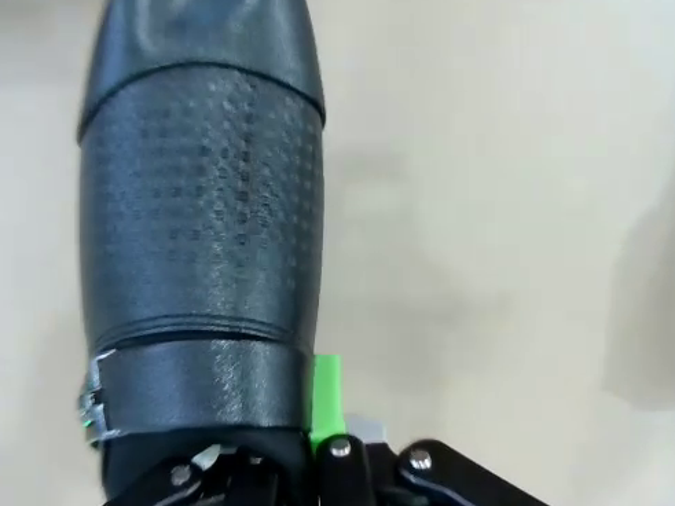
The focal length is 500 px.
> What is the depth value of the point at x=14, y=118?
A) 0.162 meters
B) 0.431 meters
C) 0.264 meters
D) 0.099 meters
C
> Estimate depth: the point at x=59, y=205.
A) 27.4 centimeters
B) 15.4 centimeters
A
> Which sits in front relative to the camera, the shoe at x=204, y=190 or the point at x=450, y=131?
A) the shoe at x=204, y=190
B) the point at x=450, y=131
A
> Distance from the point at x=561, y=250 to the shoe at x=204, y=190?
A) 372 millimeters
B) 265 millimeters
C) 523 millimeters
B
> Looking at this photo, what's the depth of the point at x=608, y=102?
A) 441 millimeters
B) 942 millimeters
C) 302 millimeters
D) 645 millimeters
C
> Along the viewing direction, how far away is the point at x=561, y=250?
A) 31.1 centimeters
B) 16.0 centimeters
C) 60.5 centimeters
A
